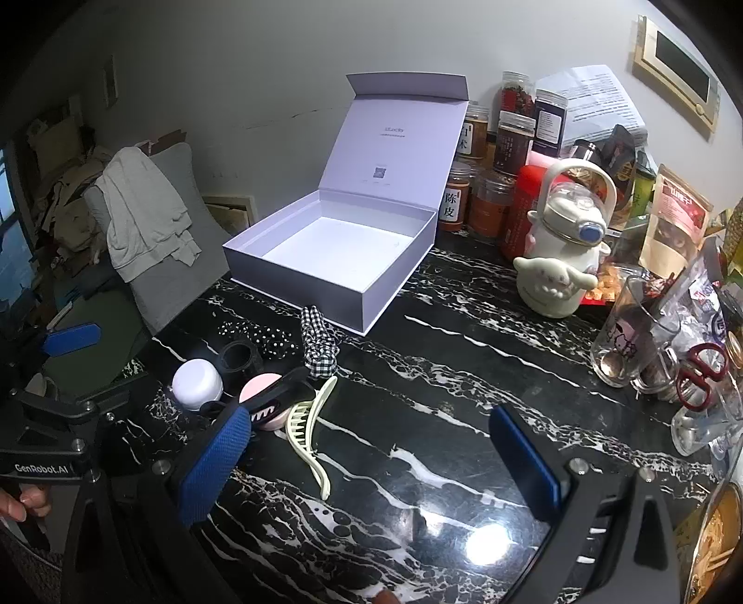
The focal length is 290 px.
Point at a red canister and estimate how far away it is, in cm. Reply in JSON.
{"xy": [527, 187], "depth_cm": 32.0}
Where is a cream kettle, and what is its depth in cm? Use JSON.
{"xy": [566, 248], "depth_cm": 24.5}
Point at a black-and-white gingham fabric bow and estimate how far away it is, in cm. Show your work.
Pixel: (321, 349)
Endpoints: (303, 343), (335, 340)
Size in pixels = √((335 - 303)² + (343 - 340)²) = 32 px
Real size ≈ 3.1 cm
Distance from the camera = focal length · real size / size in pixels = 290 · 3.1 / 32 = 28.1 cm
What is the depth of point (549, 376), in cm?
26.1
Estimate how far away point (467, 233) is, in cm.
47.7
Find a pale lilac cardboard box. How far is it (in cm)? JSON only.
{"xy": [342, 250], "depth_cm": 42.3}
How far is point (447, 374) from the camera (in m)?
0.270
